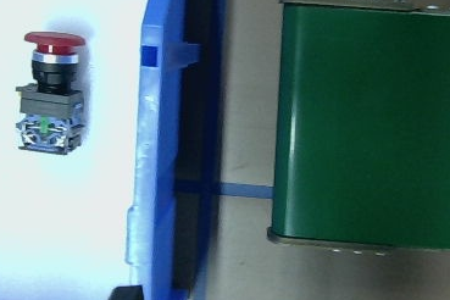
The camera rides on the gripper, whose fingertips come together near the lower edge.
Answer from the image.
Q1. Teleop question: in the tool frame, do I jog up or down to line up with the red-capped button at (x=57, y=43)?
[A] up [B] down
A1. A

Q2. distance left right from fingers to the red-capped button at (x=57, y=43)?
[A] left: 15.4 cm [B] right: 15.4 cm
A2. A

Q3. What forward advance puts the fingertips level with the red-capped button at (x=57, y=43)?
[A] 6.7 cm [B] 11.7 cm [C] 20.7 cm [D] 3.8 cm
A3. C

